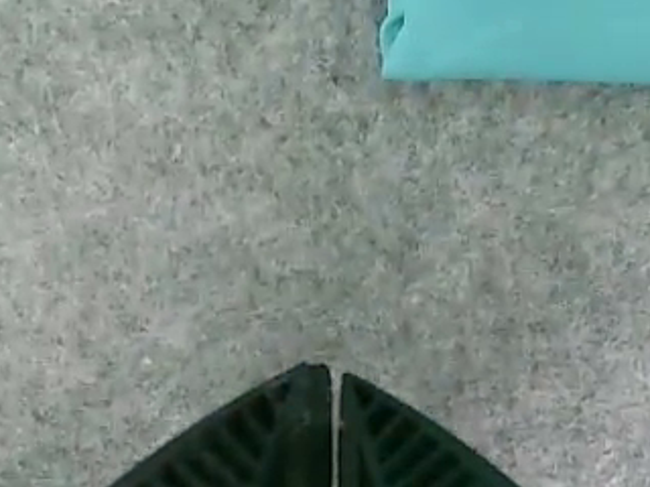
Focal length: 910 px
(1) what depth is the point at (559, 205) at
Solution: 22.2 centimeters
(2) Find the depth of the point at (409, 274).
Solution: 22.9 centimeters
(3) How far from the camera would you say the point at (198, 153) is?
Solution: 22.2 centimeters
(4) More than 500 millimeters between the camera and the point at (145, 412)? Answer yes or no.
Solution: no
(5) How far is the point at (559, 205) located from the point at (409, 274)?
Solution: 4.1 centimeters
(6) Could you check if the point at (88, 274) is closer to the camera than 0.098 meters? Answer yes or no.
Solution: no
